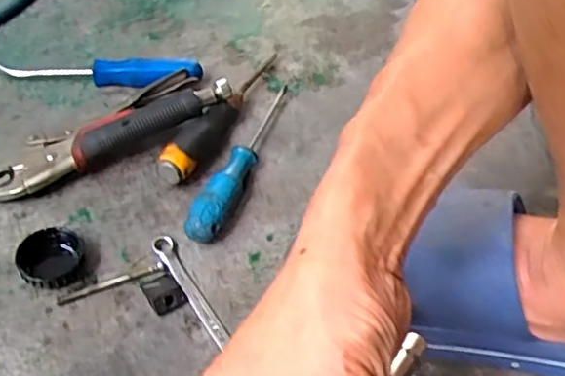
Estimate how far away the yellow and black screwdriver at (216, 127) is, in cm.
56.4
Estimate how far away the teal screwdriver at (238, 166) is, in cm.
52.8
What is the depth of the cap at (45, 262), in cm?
45.2
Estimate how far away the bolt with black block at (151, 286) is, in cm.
43.5
